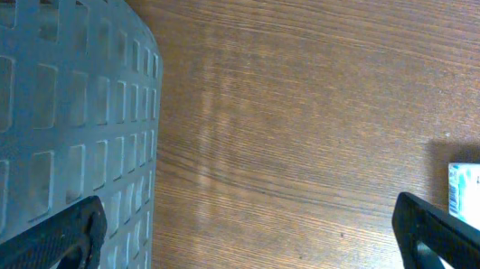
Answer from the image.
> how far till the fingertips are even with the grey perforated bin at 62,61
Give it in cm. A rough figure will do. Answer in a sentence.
Along where the gripper points, the separation between its tips and the grey perforated bin at 62,61 is 6 centimeters.
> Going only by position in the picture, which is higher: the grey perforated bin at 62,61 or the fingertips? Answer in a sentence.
In the picture, the grey perforated bin at 62,61 appears higher than the fingertips.
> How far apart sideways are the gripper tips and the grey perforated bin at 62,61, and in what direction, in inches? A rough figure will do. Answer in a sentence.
Seen from the wrist camera, the grey perforated bin at 62,61 is offset from the fingertips by 3 inches to the left.
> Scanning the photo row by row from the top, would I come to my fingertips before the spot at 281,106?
No.
